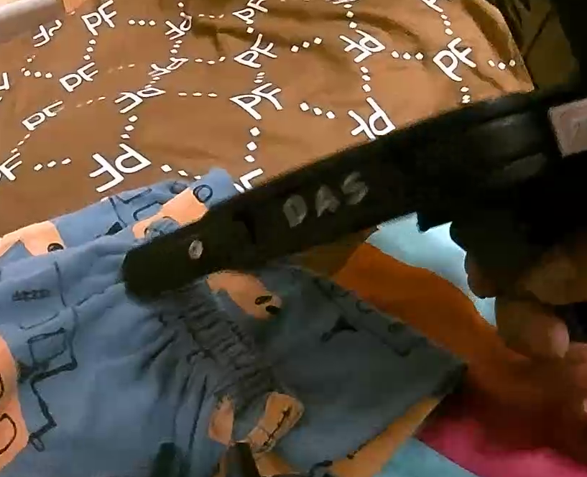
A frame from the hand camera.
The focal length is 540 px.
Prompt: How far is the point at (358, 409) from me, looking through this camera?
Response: 17.3 cm

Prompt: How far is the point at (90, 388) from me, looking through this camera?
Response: 15.2 cm

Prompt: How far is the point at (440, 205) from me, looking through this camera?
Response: 12.8 cm

